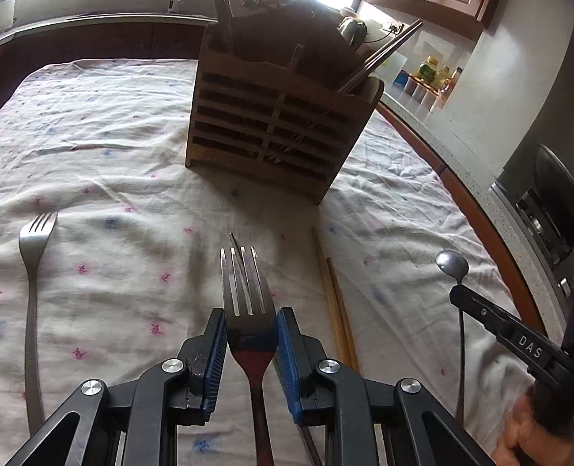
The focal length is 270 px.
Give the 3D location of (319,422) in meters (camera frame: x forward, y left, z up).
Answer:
(0.064, -0.011, -0.054)

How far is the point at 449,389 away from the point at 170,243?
0.266m

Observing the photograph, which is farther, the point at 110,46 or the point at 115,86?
the point at 110,46

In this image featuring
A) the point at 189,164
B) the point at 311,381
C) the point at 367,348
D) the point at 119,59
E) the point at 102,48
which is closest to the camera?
the point at 311,381

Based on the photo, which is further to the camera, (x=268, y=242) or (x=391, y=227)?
(x=391, y=227)

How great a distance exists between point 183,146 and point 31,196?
0.161 meters

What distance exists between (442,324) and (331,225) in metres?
0.153

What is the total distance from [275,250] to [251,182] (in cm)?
8.1

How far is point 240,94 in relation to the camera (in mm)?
197

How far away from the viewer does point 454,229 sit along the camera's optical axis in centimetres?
37.5

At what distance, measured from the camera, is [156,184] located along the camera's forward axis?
213 millimetres

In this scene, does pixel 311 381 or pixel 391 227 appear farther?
pixel 391 227

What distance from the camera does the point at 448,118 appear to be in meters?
0.817

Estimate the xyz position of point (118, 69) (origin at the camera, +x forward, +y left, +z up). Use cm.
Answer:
(35.7, 28.7, 30.3)

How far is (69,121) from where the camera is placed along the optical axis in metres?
0.231

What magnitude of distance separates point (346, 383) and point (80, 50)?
54.28 inches

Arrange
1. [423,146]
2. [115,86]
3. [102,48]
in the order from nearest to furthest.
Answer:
[115,86] < [423,146] < [102,48]

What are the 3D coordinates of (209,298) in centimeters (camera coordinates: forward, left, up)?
(16.6, 4.9, -4.2)

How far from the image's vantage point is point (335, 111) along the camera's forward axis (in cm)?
20.7

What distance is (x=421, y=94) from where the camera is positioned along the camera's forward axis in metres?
0.938

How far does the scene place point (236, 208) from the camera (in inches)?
9.01

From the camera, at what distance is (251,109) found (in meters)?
0.207

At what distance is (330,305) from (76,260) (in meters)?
0.184
